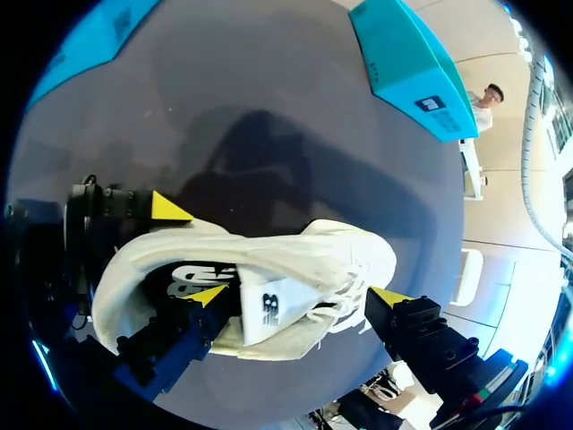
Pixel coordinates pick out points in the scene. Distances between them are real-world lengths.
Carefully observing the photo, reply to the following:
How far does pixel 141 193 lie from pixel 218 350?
14.8 centimetres

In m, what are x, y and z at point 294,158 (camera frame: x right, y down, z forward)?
(-0.005, -0.069, 0.200)

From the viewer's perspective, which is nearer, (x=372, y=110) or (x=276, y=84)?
(x=276, y=84)

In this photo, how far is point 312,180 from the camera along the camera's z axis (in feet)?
0.697

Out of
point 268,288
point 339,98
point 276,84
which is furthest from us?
point 339,98

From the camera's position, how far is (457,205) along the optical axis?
513 millimetres

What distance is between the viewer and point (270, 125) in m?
0.183

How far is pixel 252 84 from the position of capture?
0.552 feet

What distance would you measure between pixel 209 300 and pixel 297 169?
0.160 m

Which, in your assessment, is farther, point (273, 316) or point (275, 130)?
point (275, 130)

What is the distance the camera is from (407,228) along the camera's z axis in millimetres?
320

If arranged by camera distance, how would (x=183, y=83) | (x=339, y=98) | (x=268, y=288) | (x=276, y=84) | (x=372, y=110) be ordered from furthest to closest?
(x=372, y=110) > (x=339, y=98) > (x=276, y=84) > (x=183, y=83) > (x=268, y=288)

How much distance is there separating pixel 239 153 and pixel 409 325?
18.9 cm

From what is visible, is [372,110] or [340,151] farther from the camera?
[372,110]

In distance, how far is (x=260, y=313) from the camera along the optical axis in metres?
0.090

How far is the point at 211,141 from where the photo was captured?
6.18 inches

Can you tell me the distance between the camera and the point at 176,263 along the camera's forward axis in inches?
4.51

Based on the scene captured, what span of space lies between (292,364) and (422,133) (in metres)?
0.537

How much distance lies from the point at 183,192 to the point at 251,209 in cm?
6.9

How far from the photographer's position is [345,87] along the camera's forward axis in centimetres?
22.9

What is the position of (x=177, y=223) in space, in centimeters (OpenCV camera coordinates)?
(-9.8, 0.2, 13.0)

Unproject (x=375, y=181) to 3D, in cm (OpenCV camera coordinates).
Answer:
(11.6, -5.9, 26.4)

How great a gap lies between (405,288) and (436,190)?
0.263 m
